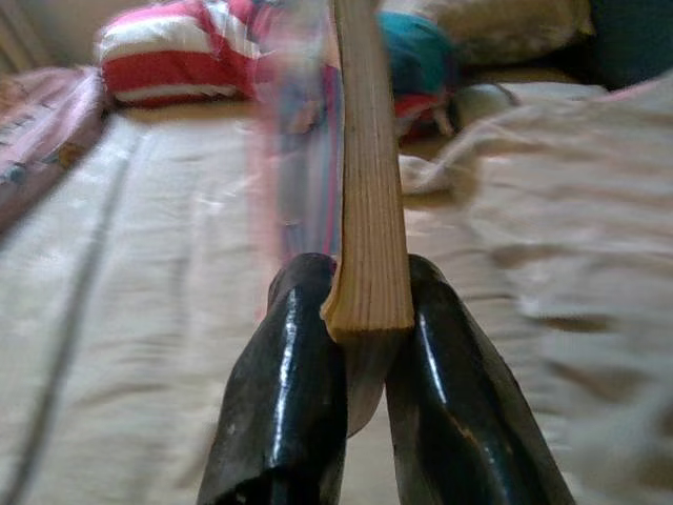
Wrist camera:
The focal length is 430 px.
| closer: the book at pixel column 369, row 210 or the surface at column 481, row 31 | book at pixel column 369, row 210 |
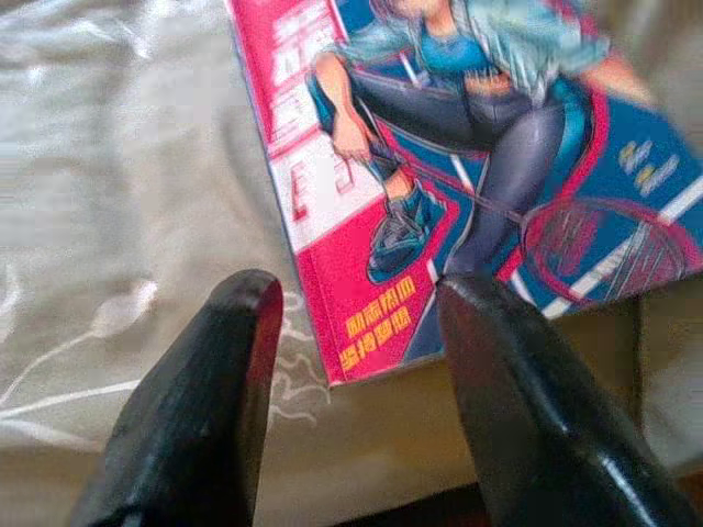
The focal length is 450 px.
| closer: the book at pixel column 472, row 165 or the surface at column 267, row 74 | book at pixel column 472, row 165 |
